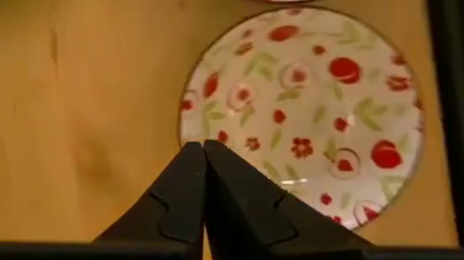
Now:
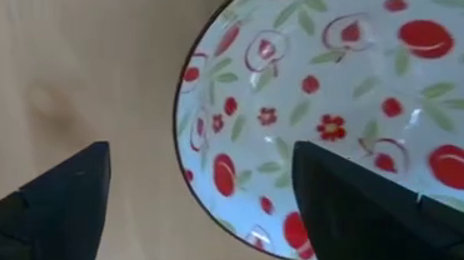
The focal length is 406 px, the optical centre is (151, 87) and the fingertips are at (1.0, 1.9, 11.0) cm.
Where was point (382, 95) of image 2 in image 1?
[331, 117]
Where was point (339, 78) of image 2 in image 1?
[299, 109]
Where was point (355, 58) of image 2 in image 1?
[306, 93]
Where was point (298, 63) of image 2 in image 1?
[267, 102]
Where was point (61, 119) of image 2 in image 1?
[101, 172]
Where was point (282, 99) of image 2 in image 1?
[261, 130]
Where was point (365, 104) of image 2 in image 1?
[322, 125]
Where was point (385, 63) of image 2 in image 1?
[327, 93]
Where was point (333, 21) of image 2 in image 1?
[283, 69]
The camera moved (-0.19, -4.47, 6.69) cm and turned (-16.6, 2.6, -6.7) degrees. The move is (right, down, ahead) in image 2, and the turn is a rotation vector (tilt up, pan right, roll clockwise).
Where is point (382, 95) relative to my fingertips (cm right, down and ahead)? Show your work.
In image 1: (331, 117)
Lens distortion: small
With the camera's turn undone = (331, 117) rotated by (16.6, -2.6, 6.7) degrees = (314, 19)
Shift in y = 19 − 95 = -76 px
Pixels from centre = 19 − 87 = -68 px
Depth = (focal length × move down − pixels from centre × move ahead) ÷ shift = (406 × (-4.47) − (-68) × 6.69) ÷ (-76) = (-1814.82 − (-454.92)) ÷ (-76) = -1359.9 ÷ (-76) = 17.9 cm
Right of the camera = (x − centre x) × depth ÷ focal length = (382 − 151) × 17.9 ÷ 406 = 10.2 cm
Down from the camera = (y − centre y) × depth ÷ focal length = (95 − 87) × 17.9 ÷ 406 = 0.4 cm
From the fingertips = (right, down, depth) − fingertips = (10.2, 0.4, 17.9) − (1.0, 1.9, 11.0) = (9.2, -1.5, 6.9) cm
Between the fingers? no
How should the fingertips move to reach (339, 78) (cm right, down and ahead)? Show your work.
In image 1: (299, 109)
Lens distortion: small
With the camera's turn undone = (299, 109) rotated by (16.6, -2.6, 6.7) degrees = (285, 7)
Shift in y = 7 − 78 = -71 px
Pixels from centre = 7 − 87 = -80 px
Depth = (focal length × move down − pixels from centre × move ahead) ÷ shift = (406 × (-4.47) − (-80) × 6.69) ÷ (-71) = (-1814.82 − (-535.2)) ÷ (-71) = -1279.62 ÷ (-71) = 18.0 cm
Right of the camera = (x − centre x) × depth ÷ focal length = (339 − 151) × 18.0 ÷ 406 = 8.3 cm
Down from the camera = (y − centre y) × depth ÷ focal length = (78 − 87) × 18.0 ÷ 406 = -0.4 cm
From the fingertips = (right, down, depth) − fingertips = (8.3, -0.4, 18.0) − (1.0, 1.9, 11.0) = (7.3, -2.3, 7.0) cm
Between the fingers? no
